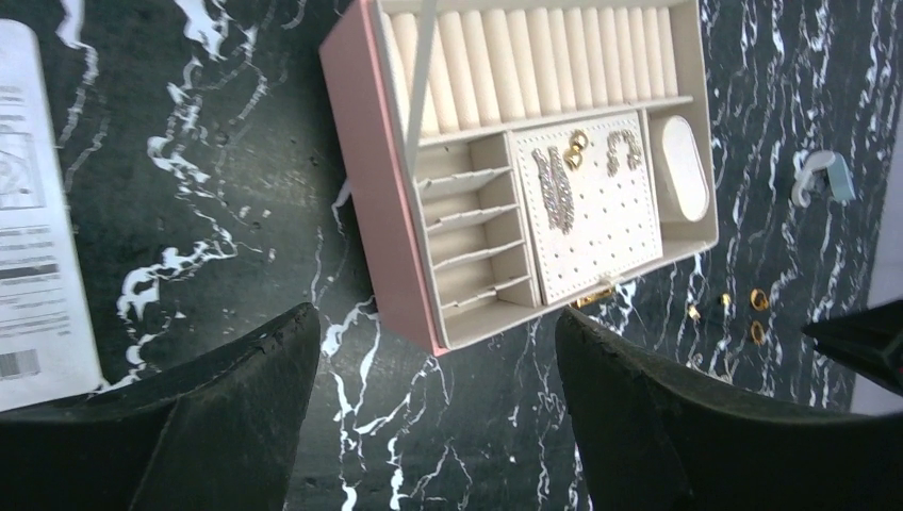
Input: Is the white paper tag seen at (x=48, y=351) located on the left relative to the gripper in this image?
Output: yes
Input: How much more must the gripper move forward for its fingers to be level with the white paper tag seen at (x=48, y=351)?
Output: 1 in
